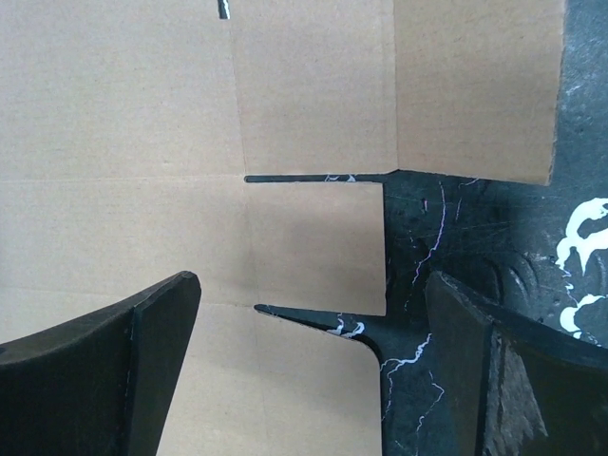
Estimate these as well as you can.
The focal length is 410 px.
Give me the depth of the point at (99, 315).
103 millimetres

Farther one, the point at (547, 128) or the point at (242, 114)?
the point at (242, 114)

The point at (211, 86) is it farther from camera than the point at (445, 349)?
yes

